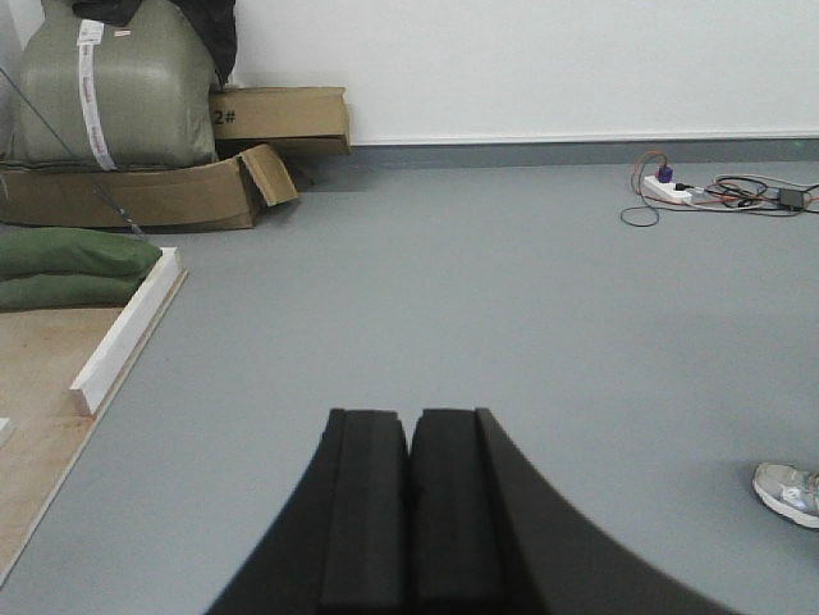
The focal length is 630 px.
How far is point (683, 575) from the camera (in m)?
1.073
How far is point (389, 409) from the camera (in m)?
1.380
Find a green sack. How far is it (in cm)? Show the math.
Position in the image: (32, 250)
Opposite edges: (80, 229), (80, 273)
Span in the image = 273 − 229 = 44 px
True span ≈ 12.6 cm
Distance = focal length × true span ÷ span in the image = 630 × 12.6 ÷ 44 = 180.4 cm
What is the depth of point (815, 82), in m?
2.539
